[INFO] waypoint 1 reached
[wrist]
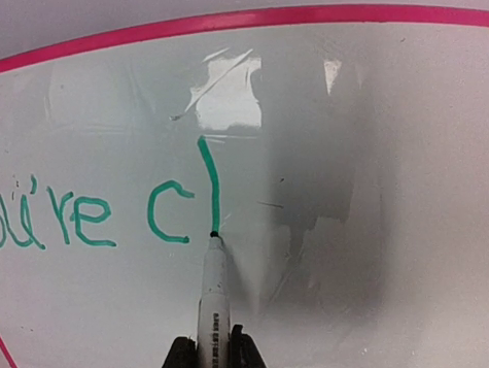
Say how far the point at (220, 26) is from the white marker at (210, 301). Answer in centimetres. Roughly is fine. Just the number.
9
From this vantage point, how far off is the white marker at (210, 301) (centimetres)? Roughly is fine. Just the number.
11
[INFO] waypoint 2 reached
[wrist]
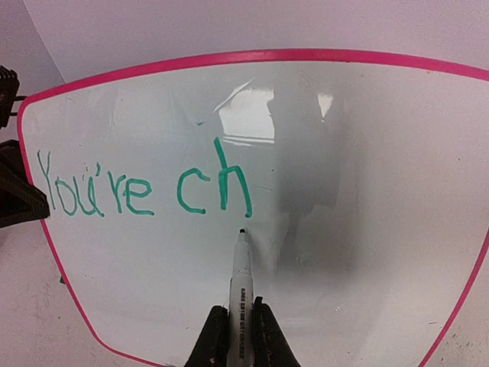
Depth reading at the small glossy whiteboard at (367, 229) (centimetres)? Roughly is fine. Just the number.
13
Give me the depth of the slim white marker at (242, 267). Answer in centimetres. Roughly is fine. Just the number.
11
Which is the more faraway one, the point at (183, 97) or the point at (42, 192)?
point at (42, 192)
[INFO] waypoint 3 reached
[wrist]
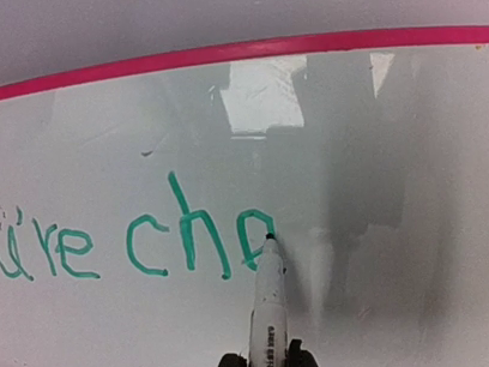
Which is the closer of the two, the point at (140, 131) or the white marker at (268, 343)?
white marker at (268, 343)
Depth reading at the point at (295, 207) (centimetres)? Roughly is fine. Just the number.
14
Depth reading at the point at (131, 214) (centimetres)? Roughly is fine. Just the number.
16
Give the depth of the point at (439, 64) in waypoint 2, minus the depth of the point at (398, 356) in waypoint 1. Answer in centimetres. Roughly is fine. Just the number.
-6
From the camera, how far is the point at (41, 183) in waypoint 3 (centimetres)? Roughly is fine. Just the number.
16
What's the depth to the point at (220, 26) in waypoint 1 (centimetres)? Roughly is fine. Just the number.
11
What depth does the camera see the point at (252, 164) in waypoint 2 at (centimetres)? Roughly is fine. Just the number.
13
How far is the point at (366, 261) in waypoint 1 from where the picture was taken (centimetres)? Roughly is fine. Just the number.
13
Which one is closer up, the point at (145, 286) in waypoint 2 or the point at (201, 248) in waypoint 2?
point at (201, 248) in waypoint 2
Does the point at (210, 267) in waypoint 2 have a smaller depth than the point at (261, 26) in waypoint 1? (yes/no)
no
